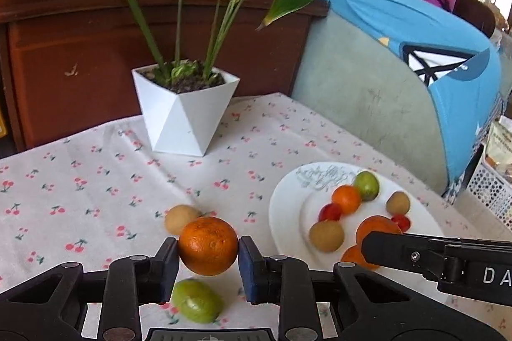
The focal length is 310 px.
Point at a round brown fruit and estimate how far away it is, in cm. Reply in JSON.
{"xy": [327, 236], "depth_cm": 24.4}
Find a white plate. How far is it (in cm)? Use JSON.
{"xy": [306, 189], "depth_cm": 31.2}
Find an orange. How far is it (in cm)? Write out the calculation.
Location: (206, 243)
Edge pixels: (208, 217), (208, 275)
Span in pixels = 275 - 217 = 58 px
Physical span ~ 2.8 cm
Distance from the camera = focal length * physical span / span in pixels = 310 * 2.8 / 58 = 15.0 cm
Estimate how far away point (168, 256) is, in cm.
12.1
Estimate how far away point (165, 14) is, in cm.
31.5
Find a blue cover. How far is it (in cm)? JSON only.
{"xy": [399, 19], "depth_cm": 36.0}
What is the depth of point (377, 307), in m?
0.07
